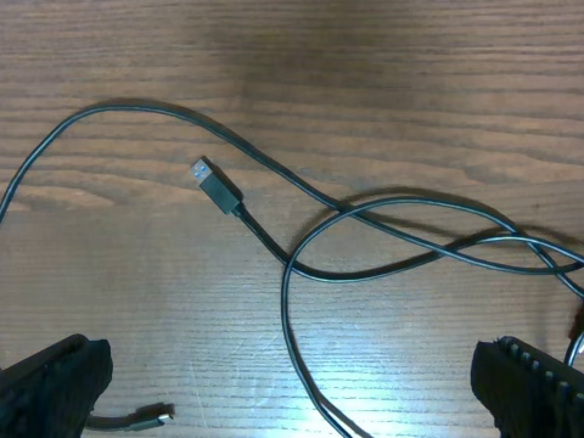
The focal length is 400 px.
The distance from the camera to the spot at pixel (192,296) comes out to 27 cm.
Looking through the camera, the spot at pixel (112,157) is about 27 cm away.
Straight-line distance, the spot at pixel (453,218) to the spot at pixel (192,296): 19 cm.
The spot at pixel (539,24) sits 26 cm from the camera.
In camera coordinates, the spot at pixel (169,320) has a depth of 27 cm.
